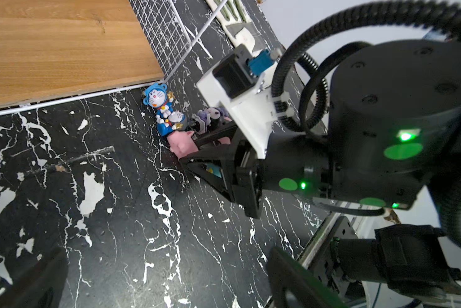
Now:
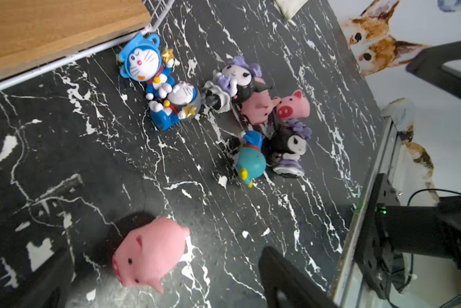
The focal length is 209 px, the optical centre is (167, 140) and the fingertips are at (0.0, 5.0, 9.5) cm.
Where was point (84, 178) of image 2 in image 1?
[115, 149]
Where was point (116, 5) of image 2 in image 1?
[145, 67]
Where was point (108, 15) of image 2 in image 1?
[141, 71]
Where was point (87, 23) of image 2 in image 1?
[130, 74]
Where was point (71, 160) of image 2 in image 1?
[110, 139]
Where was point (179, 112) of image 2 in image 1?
[172, 126]
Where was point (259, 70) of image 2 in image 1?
[226, 112]
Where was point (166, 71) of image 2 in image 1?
[168, 104]
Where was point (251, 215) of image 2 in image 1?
[216, 205]
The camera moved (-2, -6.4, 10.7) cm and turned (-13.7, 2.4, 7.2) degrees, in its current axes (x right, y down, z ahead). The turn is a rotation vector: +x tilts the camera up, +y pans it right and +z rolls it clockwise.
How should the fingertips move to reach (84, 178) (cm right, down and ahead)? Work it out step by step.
In image 1: (115, 149)
Lens distortion: small
Corrected for the turn = (115, 149) rotated by (13.7, -2.4, -7.2) degrees = (103, 106)
Disparity in y = 106 - 178 = -72 px
Pixels from centre = 106 - 140 = -34 px
Depth = (focal length * move down - pixels from centre * move ahead) / disparity = (209 * (-6.4) - (-34) * 10.7) / (-72) = (-1337.6 - (-363.8)) / (-72) = -973.8 / (-72) = 13.5 cm
Right of the camera: about -5.4 cm
Down from the camera: about 2.3 cm
Offset = (right, down, depth) - fingertips = (-5.4, 2.3, 13.5) - (0.0, 5.0, 9.5) = (-5.4, -2.7, 4.0) cm
Would the fingertips close on that exact spot? no
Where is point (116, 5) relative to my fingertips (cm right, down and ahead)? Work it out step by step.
In image 1: (145, 67)
Lens distortion: small
Corrected for the turn = (145, 67) rotated by (13.7, -2.4, -7.2) degrees = (119, 8)
Disparity in x = 119 - 116 = 3 px, too small to triangulate
Depth by eye: about 16.2 cm
Right of the camera: about -4.0 cm
Down from the camera: about -9.8 cm
Offset = (right, down, depth) - fingertips = (-4.0, -9.8, 16.2) - (0.0, 5.0, 9.5) = (-4.0, -14.8, 6.7) cm
Would the fingertips close on that exact spot? no
